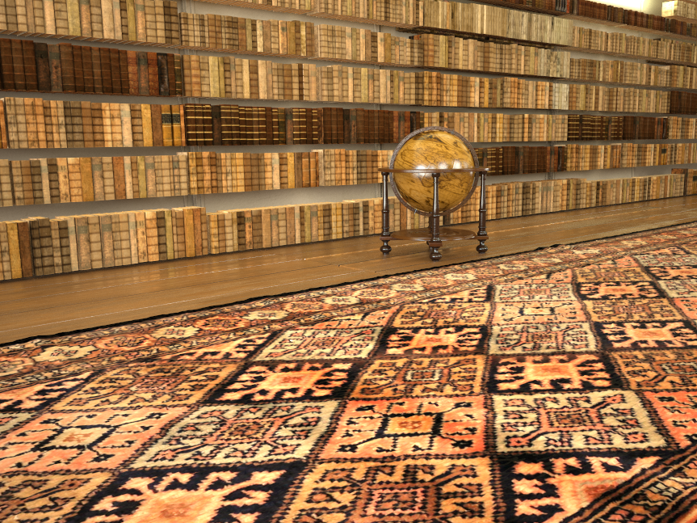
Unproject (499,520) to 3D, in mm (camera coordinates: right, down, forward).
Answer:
(499, 856, 2346)

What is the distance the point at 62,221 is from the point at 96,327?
2534 mm

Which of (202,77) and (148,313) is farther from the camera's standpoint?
(202,77)

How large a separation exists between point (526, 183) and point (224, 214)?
5.80 metres

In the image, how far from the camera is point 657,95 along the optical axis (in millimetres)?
15427

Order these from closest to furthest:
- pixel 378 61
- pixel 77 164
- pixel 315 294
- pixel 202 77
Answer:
pixel 315 294 → pixel 77 164 → pixel 202 77 → pixel 378 61

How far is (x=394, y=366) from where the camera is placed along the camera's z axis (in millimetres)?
4011

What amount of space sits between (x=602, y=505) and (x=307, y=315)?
307 cm

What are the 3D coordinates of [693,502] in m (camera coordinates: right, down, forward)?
(1.19, 0.83, 2.45)

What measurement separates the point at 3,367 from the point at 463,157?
5.19 meters

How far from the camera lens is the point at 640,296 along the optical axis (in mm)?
5703

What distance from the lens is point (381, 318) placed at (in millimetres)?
5124

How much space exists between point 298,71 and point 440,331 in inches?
218

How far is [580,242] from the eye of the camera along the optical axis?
28.8ft

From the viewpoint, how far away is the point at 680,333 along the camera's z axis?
15.0ft

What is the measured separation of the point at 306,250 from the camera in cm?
870

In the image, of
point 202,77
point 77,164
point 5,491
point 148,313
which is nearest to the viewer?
point 5,491

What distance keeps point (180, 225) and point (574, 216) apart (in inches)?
278

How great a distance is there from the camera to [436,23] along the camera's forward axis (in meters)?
10.8

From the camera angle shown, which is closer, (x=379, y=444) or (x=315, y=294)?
(x=379, y=444)

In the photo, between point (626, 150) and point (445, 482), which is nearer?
point (445, 482)

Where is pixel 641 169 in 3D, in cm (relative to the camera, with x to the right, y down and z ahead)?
(682, -214, 1662)

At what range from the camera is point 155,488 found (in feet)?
8.58
